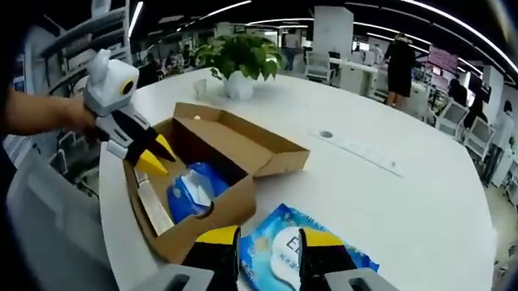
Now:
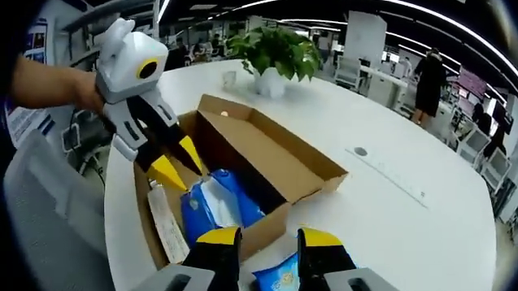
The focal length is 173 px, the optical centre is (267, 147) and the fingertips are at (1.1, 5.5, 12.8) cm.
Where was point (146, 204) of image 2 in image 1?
[138, 198]
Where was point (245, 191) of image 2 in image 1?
[217, 175]
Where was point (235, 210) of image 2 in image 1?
[210, 190]
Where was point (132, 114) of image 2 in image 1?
[117, 123]
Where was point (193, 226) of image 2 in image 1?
[177, 208]
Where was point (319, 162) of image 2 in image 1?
[284, 146]
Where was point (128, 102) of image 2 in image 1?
[112, 115]
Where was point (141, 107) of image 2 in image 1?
[122, 118]
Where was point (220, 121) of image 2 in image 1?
[194, 124]
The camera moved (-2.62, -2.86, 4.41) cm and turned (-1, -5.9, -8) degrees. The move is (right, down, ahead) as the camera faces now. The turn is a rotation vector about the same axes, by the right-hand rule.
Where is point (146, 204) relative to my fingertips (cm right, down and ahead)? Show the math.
Match in image 1: (138, 198)
Lens distortion: too large to triangulate
Depth ≈ 18.3 cm
Right of the camera ≈ -16.4 cm
Down from the camera ≈ 7.7 cm
Offset = (right, down, depth) - fingertips = (-16.4, 7.7, 18.3) - (1.1, 5.5, 12.8) = (-17.5, 2.2, 5.5) cm
If I closed now, would that point be between the fingertips? no
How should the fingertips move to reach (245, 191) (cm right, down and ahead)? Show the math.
Match in image 1: (217, 175)
Lens distortion: small
Corrected for the turn = (217, 175) rotated by (1, 5.9, 8) degrees = (233, 165)
Disparity in y = 165 - 191 = -26 px
Pixels from centre = 165 - 147 = 18 px
Depth = (focal length * move down - pixels from centre * move ahead) / disparity = (173 * (-2.86) - 18 * 4.41) / (-26) = (-494.78 - 79.38) / (-26) = -574.16 / (-26) = 22.1 cm
Right of the camera ≈ -3.0 cm
Down from the camera ≈ 5.7 cm
Offset = (right, down, depth) - fingertips = (-3.0, 5.7, 22.1) - (1.1, 5.5, 12.8) = (-4.1, 0.2, 9.3) cm
If I closed now, would that point be between the fingertips? no
